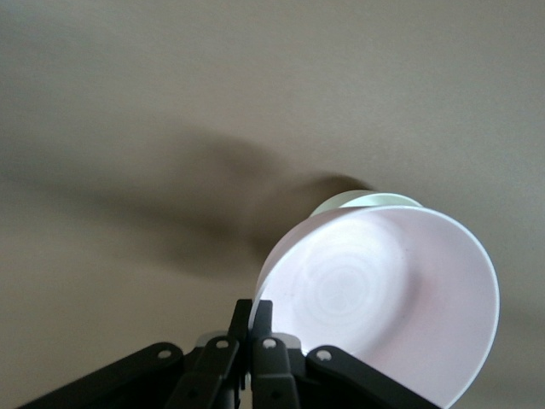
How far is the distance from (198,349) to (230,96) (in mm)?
173

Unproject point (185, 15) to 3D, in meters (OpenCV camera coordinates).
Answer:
(-0.056, -0.122, 0.215)

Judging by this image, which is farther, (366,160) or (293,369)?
(366,160)

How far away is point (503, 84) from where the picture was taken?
26.8cm

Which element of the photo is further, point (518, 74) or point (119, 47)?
point (518, 74)

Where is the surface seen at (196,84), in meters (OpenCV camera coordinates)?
(-0.052, -0.083, 0.229)

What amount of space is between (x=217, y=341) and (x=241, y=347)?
11 mm

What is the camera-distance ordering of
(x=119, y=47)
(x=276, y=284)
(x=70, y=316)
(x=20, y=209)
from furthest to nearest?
(x=70, y=316), (x=20, y=209), (x=119, y=47), (x=276, y=284)

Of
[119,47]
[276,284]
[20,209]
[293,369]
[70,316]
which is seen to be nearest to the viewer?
[293,369]

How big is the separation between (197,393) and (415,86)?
0.841ft

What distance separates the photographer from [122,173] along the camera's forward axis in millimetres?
239

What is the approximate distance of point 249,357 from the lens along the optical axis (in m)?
0.132

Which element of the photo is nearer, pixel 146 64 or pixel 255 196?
pixel 146 64

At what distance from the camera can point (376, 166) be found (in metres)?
0.271

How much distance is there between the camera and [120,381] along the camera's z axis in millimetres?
98

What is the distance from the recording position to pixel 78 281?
258 mm

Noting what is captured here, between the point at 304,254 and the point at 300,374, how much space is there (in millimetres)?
72

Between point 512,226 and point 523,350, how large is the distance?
16.4 centimetres

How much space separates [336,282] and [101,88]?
195 millimetres

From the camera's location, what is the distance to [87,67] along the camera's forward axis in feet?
0.705

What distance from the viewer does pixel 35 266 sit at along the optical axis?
0.250 m

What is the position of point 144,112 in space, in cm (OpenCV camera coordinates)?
(-8.8, -6.4, 22.9)

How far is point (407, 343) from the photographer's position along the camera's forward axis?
17.6 cm
